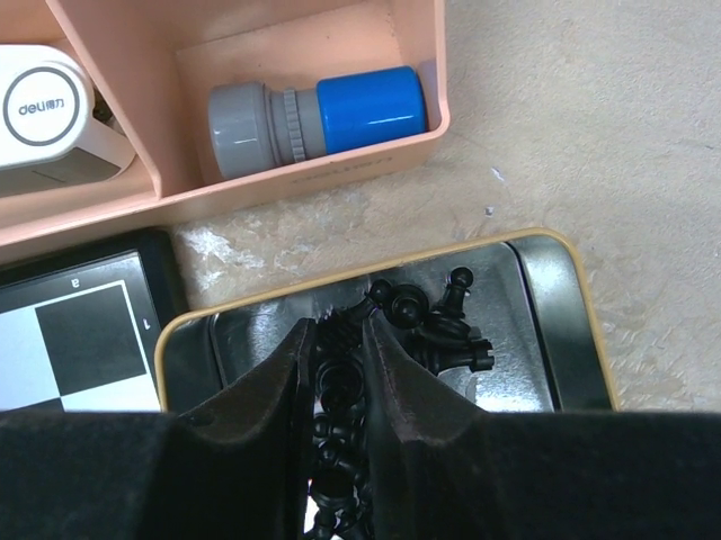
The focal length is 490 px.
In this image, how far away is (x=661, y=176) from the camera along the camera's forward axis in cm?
17.6

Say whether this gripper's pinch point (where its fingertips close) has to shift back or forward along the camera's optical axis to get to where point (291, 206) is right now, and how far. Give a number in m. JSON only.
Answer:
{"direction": "forward", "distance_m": 0.027}

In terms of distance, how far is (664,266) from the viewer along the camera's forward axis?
176mm

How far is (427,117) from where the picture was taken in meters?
0.15

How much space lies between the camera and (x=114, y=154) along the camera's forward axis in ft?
0.45

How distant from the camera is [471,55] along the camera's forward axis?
0.576 feet

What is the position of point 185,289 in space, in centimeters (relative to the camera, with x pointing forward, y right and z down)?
(17.6, -6.4, 0.7)

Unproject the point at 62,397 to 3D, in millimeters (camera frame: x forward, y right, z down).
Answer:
(161, -101, 43)

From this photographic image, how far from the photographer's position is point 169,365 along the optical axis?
13.1 centimetres

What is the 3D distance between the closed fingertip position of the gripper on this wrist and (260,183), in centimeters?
4.9

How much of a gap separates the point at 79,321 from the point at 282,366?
0.323 ft

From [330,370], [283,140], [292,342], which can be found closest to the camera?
[292,342]

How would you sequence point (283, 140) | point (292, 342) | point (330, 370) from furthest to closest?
point (330, 370) > point (283, 140) > point (292, 342)

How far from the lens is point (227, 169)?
145 millimetres

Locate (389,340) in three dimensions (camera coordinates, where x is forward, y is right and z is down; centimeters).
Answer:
(12.1, 0.7, 1.7)

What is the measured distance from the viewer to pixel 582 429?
1.32 inches

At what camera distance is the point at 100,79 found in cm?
11.2

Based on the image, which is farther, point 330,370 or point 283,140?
point 330,370

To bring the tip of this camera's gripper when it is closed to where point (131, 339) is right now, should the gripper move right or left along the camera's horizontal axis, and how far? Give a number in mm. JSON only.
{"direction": "left", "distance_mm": 70}

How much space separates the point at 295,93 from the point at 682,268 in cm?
14.7

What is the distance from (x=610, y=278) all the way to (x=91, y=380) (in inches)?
7.23

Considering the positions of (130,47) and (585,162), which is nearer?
(130,47)

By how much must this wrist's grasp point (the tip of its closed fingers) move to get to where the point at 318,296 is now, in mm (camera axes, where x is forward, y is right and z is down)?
(25, -8, -8)

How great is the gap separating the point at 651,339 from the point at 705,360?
21 mm

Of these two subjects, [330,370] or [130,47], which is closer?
[130,47]

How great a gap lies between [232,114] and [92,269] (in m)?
0.07

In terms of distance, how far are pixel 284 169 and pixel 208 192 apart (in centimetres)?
2.2
